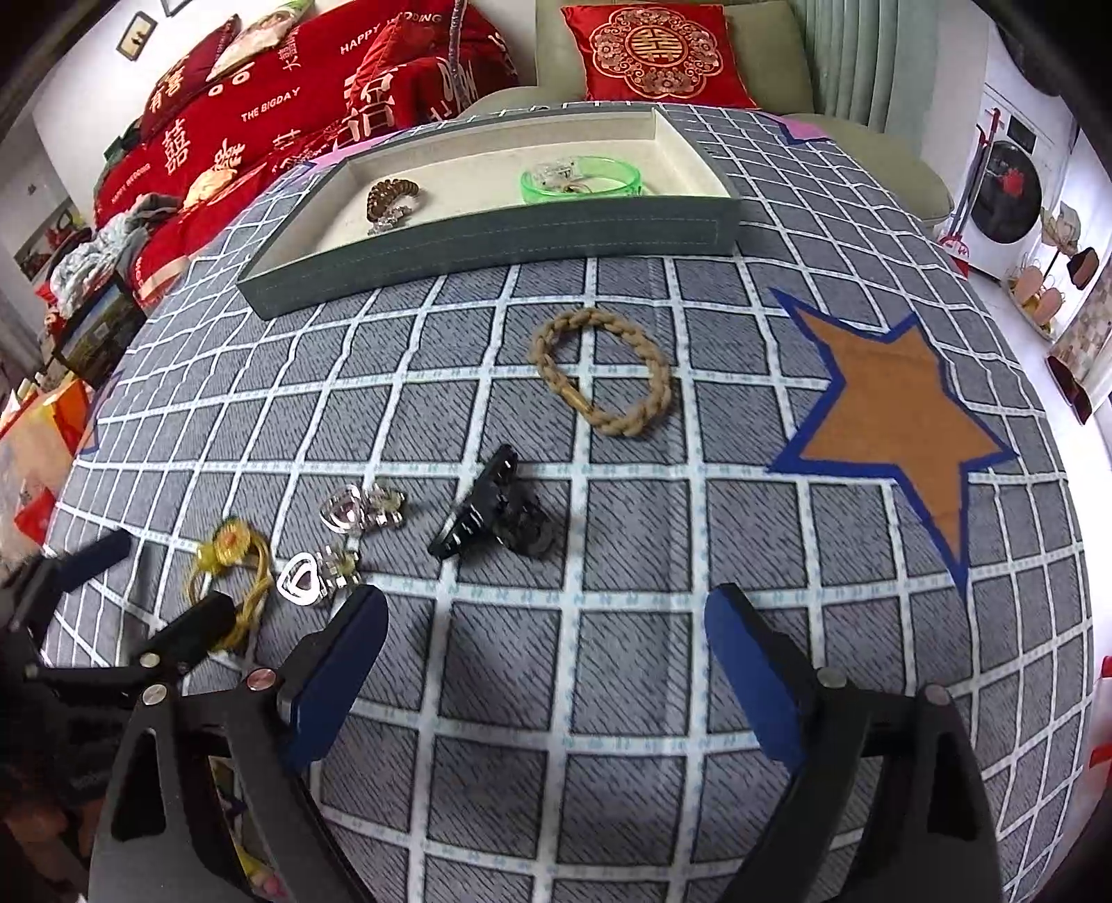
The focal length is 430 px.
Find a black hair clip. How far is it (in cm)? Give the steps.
Position in the image: (495, 506)
Endpoints: (466, 497), (544, 552)
Apparent size = √((544 − 466)² + (552 − 497)²) = 95 px
Physical size ≈ 2.8 cm
Distance = focal length × physical size / apparent size = 430 × 2.8 / 95 = 12.7 cm
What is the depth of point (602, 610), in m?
0.117
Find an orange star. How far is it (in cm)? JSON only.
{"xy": [889, 415], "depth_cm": 13.1}
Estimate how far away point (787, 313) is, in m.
0.161
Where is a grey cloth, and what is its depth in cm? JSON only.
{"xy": [546, 735], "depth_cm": 10.2}
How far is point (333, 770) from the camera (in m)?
0.099
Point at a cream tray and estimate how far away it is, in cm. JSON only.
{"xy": [472, 221], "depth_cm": 17.1}
